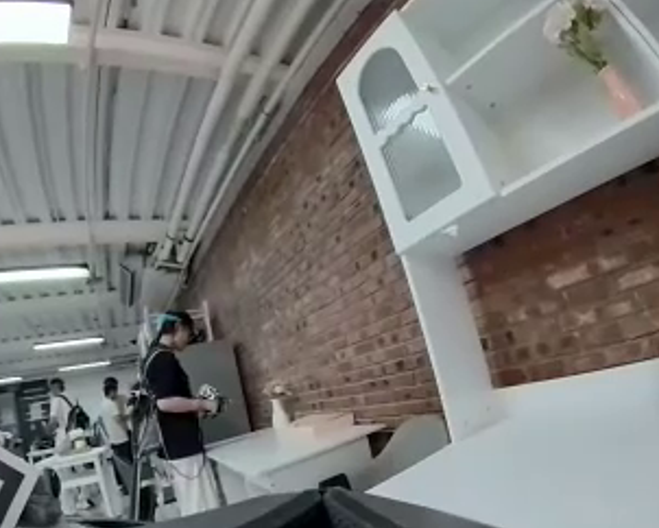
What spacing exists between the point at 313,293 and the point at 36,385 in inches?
177.39

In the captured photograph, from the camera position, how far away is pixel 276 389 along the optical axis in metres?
1.864

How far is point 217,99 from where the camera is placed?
67.17 inches

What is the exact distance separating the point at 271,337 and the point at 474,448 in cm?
168.4

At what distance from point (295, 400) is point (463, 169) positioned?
1.679m

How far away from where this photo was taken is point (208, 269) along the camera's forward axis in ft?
10.554

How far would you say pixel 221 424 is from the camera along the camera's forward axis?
2.265 meters

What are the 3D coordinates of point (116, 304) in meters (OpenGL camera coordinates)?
(-2.846, -0.453, -3.954)

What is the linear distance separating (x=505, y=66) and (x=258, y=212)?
5.943 ft

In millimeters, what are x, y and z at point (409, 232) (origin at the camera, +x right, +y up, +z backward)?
(203, 83, -844)

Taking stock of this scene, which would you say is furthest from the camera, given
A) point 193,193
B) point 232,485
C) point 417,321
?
point 193,193

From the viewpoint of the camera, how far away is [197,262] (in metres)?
3.535

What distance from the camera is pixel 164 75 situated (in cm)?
187.1

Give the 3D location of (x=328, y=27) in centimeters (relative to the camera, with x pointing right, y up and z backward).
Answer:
(-0.3, 117.8, -152.1)

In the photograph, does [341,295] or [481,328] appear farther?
[341,295]

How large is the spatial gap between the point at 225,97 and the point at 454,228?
60.17 inches

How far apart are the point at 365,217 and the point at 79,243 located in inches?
112.57

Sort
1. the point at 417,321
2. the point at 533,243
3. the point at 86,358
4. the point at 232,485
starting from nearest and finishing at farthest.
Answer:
the point at 533,243 → the point at 417,321 → the point at 232,485 → the point at 86,358

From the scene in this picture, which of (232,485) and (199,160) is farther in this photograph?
(199,160)

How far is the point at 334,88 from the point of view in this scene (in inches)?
63.99

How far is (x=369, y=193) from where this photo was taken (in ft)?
4.681

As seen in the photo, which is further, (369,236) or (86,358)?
(86,358)

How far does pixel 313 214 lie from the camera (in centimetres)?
175.9
